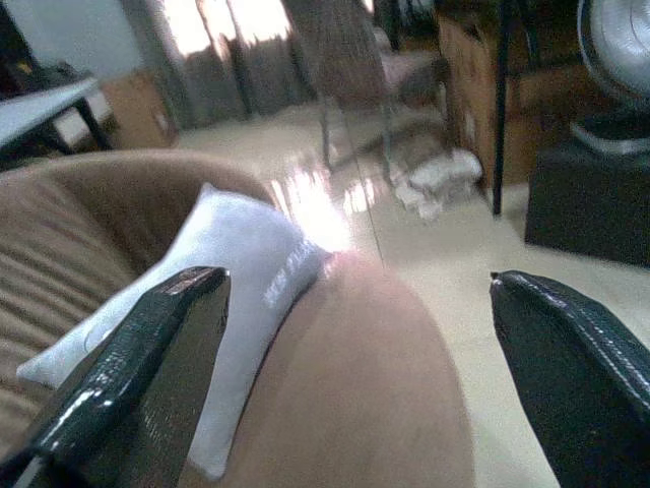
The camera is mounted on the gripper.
Looking through the camera, pixel <336, 26> is about 135 centimetres away.
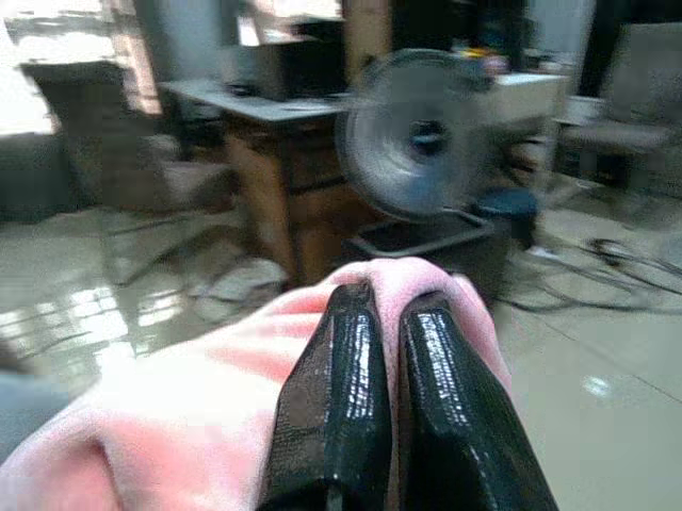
Looking through the camera, pixel <382, 306> is about 8 centimetres away.
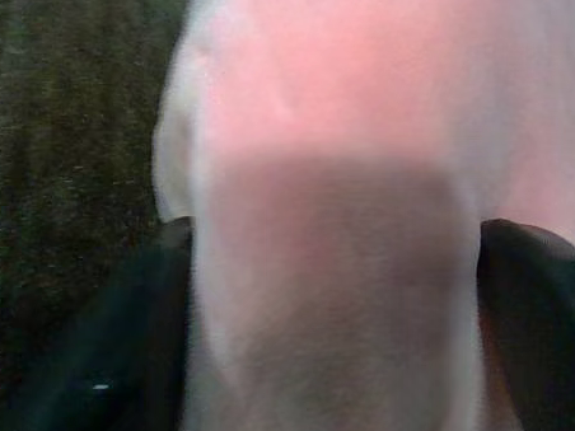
Looking through the camera, pixel <499, 206> is about 10 centimetres away.
